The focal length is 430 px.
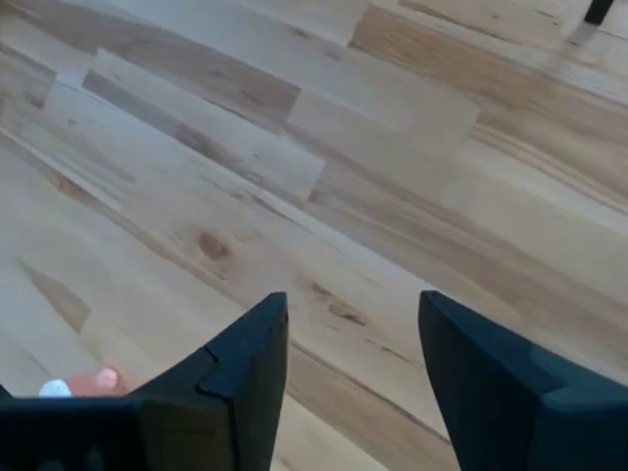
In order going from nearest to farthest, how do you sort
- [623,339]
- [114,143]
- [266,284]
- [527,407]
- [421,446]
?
[527,407] → [623,339] → [421,446] → [266,284] → [114,143]

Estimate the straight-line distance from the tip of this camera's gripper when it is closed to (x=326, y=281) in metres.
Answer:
0.219

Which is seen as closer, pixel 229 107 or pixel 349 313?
pixel 349 313

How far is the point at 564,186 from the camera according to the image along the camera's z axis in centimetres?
27.7

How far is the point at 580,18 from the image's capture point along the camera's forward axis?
281 millimetres

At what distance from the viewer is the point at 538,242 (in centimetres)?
28.1

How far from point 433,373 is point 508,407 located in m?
0.030

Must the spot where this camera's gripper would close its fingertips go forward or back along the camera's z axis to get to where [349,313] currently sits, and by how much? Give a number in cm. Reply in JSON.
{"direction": "forward", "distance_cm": 21.1}

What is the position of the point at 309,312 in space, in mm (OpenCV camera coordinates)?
(-3, 60, 330)

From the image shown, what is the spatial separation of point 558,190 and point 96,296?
15.75 inches

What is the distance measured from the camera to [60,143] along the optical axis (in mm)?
434

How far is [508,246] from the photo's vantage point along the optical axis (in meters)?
0.286

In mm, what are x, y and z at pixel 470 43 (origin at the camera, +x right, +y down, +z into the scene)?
(113, -139, 303)

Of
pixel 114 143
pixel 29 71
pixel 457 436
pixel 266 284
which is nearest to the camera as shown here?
pixel 457 436

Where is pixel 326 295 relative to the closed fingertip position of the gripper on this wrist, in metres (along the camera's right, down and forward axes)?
(-0.002, 0.027, 0.218)

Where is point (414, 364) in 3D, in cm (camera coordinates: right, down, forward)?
(7.2, 9.2, 30.2)

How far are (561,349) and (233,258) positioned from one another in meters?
0.251

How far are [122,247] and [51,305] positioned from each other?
4.09 inches

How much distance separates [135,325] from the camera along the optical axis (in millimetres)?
385

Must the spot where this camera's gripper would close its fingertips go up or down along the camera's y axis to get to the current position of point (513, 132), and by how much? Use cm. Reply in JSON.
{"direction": "up", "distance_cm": 9.0}

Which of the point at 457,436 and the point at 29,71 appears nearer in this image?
the point at 457,436

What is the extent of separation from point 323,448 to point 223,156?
0.250 m

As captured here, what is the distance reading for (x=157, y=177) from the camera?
1.275 feet

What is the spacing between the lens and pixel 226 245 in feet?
1.176

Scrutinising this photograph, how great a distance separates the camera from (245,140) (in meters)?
0.360

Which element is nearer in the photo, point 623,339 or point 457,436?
point 457,436
